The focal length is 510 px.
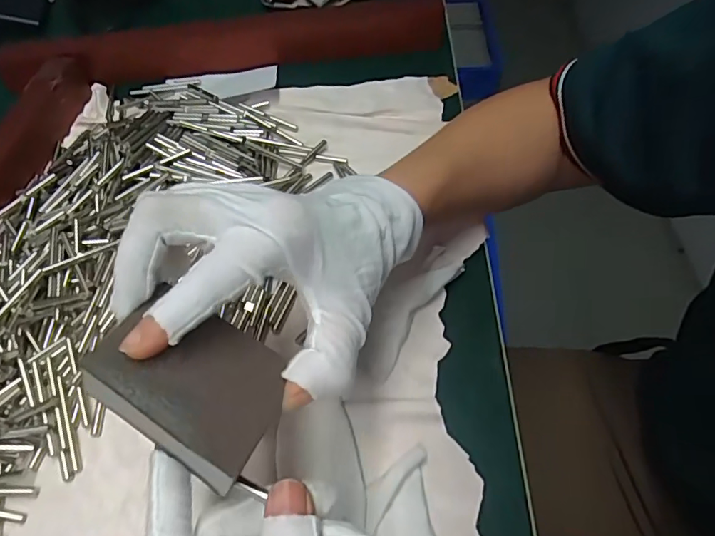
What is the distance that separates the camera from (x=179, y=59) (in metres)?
0.43

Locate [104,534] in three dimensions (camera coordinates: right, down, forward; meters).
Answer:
(-0.126, 0.131, 0.245)

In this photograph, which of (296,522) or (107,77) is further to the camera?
(107,77)

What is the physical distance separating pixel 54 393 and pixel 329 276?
0.600 feet

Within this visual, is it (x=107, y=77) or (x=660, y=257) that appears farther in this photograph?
(x=660, y=257)

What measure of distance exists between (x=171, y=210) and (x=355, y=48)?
1.035 feet

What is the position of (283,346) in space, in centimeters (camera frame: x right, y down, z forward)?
(-4.6, 4.5, 30.4)

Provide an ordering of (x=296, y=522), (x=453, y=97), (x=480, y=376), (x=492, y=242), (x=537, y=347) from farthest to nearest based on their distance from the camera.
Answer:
(x=537, y=347) > (x=453, y=97) > (x=492, y=242) > (x=480, y=376) > (x=296, y=522)

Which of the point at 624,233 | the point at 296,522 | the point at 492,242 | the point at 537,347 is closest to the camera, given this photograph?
the point at 296,522

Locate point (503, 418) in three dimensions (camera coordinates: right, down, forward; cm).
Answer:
(7.2, 7.6, 28.3)

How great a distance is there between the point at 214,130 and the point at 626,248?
1.230 feet

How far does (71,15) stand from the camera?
0.48 meters

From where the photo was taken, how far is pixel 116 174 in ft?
1.14

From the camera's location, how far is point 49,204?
1.094 feet

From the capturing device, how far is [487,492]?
262 millimetres

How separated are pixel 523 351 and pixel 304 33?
381 mm

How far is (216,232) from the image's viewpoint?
0.633 ft

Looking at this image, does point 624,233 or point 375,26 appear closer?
point 375,26

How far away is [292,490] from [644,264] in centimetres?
42.2

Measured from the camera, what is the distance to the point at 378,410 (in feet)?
0.92

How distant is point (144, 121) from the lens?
385 mm

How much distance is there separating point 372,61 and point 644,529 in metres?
0.44

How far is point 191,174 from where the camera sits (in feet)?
1.15
